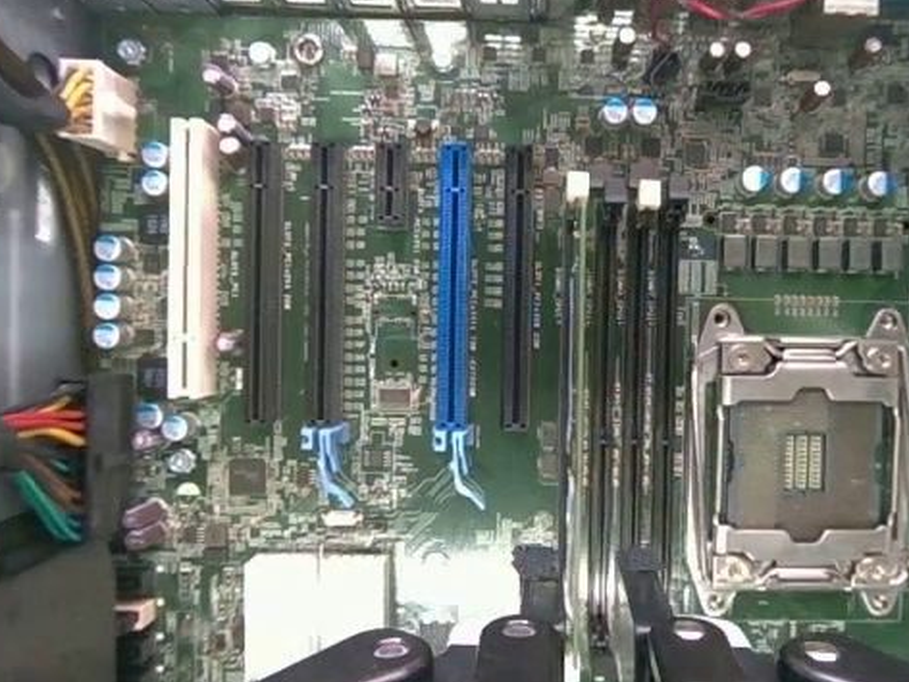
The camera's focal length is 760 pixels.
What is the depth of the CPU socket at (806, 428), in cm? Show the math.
Actual span ~ 8.3 cm
Endpoints: (806, 338), (806, 588)
Span in the image = 588 - 338 = 250 px
Distance = focal length * actual span / span in the image = 760 * 8.3 / 250 = 25.2 cm
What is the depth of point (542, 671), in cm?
9.6
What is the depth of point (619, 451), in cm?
24.9
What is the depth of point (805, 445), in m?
0.250
